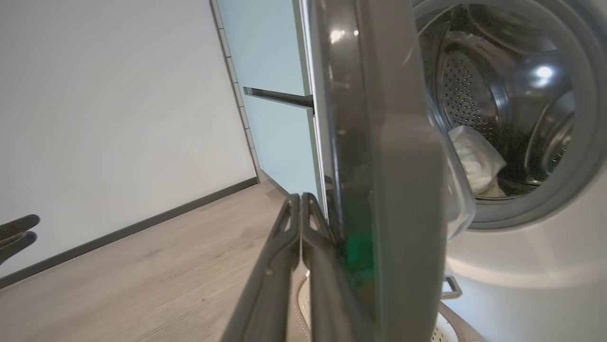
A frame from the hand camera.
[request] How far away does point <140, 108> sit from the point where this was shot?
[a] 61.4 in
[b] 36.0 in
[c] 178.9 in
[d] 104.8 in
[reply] [b]
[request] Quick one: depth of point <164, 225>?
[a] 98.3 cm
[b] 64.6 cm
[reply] [a]
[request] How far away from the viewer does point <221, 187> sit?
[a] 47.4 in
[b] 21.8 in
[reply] [a]
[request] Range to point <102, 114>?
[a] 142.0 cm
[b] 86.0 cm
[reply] [b]
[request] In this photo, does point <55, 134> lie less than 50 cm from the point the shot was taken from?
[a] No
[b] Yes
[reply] [a]
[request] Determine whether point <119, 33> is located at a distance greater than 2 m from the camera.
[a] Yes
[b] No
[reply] [b]
